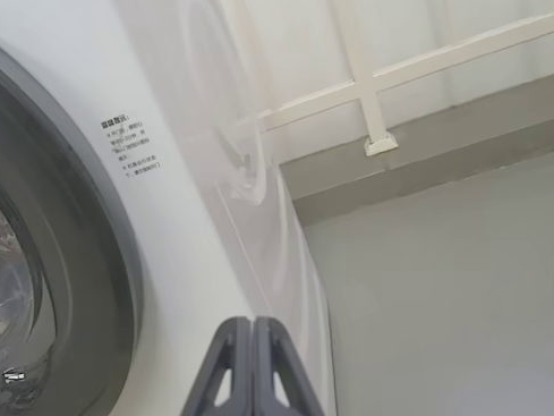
Of the two, the point at (237, 213) and the point at (422, 172), the farther is the point at (422, 172).
The point at (405, 33) appears at a camera distance of 119.2 cm.
When the point at (301, 68) and the point at (189, 173) are compared by distance to the camera, the closer is the point at (189, 173).
The point at (237, 213) and the point at (301, 68) are 78.2 cm apart.
In this image, the depth of the point at (344, 18) is roughly 113.2 cm.
The vector from the point at (364, 32) to the point at (344, 18) has a length of 7.7 cm.
The camera's distance to the point at (364, 32) comes out to 119.2 cm.
